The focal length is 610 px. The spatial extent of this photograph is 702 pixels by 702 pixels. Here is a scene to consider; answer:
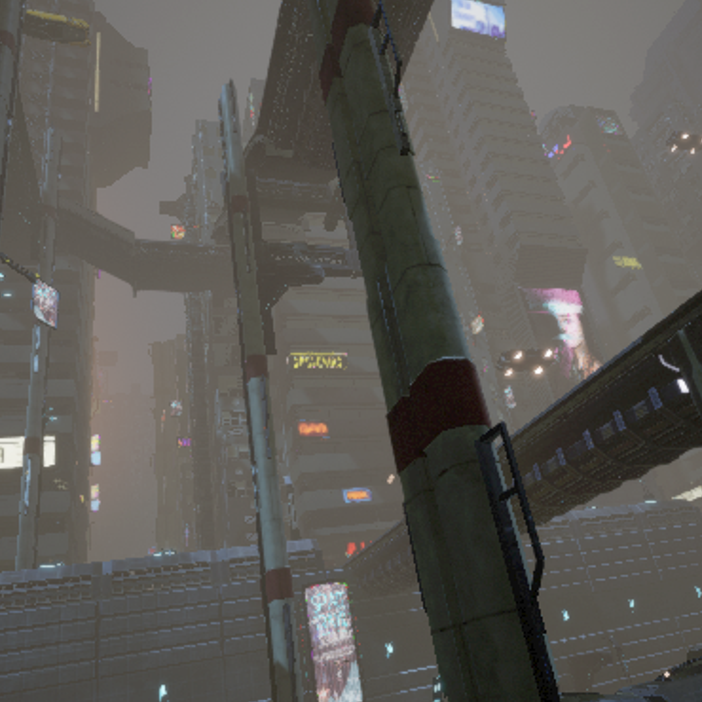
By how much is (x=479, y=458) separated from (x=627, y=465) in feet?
33.1

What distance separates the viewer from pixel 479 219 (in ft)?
247

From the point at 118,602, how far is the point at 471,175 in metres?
63.8

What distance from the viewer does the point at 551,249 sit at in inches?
2678

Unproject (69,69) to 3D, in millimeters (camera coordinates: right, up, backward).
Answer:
(-28607, 28644, -65087)

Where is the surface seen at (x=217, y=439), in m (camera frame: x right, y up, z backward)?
(-10.69, -7.19, -49.24)

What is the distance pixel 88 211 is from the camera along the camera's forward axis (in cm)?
4898

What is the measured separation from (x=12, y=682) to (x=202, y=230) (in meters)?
42.0

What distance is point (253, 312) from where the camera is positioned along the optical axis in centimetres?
2741

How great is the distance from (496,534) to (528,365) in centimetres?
3664

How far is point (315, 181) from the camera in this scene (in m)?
36.0

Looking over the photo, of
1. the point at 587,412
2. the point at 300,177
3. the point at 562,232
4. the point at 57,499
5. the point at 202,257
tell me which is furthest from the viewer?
the point at 562,232

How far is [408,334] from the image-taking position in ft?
32.5

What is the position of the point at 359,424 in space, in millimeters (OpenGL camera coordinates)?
(821, -6279, -51455)

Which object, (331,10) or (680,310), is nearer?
(680,310)

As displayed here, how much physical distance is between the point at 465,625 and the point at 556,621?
34470 millimetres

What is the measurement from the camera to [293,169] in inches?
1323

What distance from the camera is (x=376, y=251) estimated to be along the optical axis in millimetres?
11671

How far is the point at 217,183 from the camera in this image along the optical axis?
62.5 meters

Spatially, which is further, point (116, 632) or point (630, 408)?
point (116, 632)

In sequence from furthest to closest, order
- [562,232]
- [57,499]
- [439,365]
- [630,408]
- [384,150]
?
[562,232], [57,499], [630,408], [384,150], [439,365]

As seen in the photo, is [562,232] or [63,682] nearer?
[63,682]

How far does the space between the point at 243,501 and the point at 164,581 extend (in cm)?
1428
